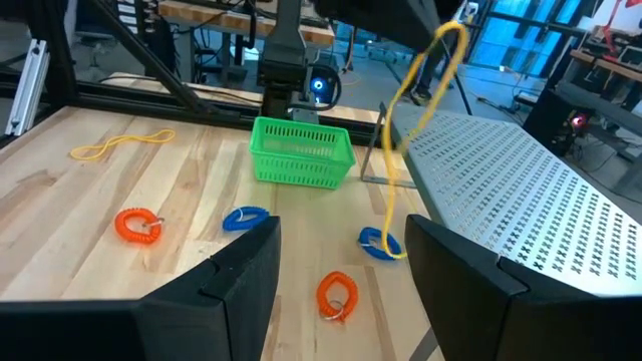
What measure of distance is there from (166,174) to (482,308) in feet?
1.529

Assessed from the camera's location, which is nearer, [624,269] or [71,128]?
[624,269]

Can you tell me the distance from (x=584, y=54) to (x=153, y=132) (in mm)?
3760

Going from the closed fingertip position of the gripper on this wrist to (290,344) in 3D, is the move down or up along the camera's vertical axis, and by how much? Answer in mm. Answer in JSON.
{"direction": "down", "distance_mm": 132}

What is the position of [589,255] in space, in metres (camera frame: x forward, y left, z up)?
(0.261, -0.218, -0.062)

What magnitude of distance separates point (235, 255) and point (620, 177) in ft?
11.997

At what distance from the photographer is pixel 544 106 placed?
2.977 m

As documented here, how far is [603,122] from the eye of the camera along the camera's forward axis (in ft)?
10.034

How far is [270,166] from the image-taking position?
470 millimetres

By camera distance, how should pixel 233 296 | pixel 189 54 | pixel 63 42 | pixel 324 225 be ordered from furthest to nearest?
pixel 189 54 → pixel 63 42 → pixel 324 225 → pixel 233 296

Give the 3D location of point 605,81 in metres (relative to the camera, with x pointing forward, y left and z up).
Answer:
(2.901, -2.567, 0.868)

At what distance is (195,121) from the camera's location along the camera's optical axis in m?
0.590

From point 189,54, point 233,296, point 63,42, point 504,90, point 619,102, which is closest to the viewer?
point 233,296

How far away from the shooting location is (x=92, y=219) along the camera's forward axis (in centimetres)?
37.0

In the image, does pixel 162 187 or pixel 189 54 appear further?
pixel 189 54

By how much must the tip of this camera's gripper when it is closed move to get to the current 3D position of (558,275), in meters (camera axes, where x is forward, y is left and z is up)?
(0.123, -0.161, -0.051)

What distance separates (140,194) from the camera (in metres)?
0.418

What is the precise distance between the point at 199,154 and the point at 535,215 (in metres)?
0.449

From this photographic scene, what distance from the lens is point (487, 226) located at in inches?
10.47

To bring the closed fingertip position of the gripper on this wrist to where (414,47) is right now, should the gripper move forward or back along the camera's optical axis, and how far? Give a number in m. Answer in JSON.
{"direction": "forward", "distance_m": 0.068}

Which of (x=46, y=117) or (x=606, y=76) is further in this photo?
(x=606, y=76)

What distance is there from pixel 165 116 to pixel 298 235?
1.158 ft

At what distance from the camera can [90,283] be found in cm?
30.8

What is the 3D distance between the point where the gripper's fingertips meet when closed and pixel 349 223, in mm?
341

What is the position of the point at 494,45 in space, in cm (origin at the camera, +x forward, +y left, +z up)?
(423.2, -228.4, 173.6)

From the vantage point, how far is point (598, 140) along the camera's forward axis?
3.100 m

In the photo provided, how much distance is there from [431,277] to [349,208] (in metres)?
0.387
